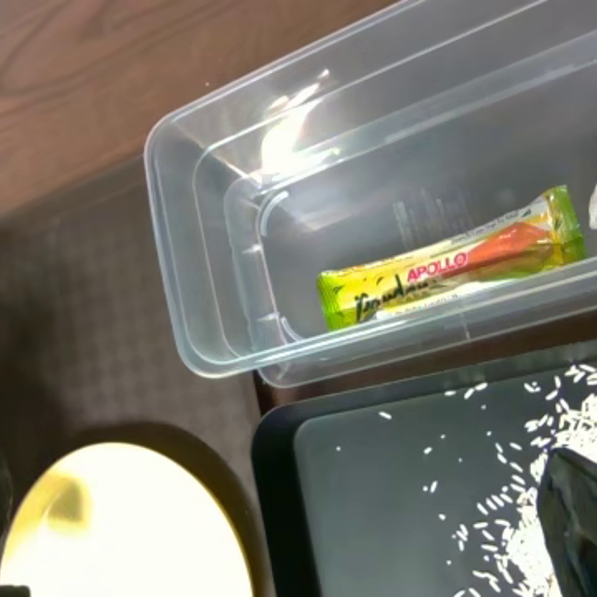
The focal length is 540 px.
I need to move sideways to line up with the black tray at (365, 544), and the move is 2.1 inches right.
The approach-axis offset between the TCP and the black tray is 5.4 inches.
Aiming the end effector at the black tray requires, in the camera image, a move down.
